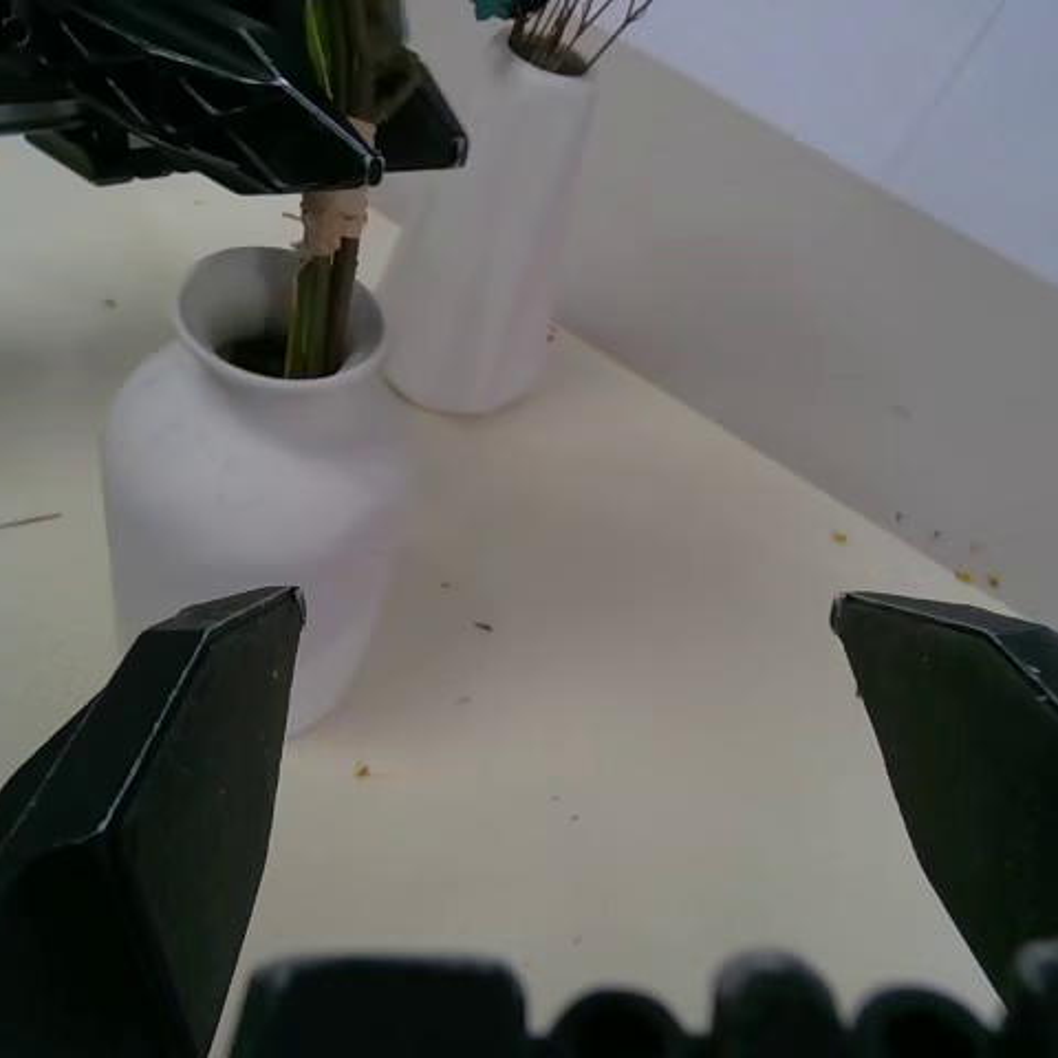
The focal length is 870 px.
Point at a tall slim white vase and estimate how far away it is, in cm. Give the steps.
Pixel: (470, 281)
Edge pixels: (447, 410), (513, 53)
Size in pixels = √((513 − 447)² + (410 − 53)²) = 363 px
Physical size ≈ 14.8 cm
Depth = focal length × physical size / size in pixels = 870 × 14.8 / 363 = 35.5 cm
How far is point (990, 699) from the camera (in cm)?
7.5
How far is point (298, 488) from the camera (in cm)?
20.6
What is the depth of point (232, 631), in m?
0.083
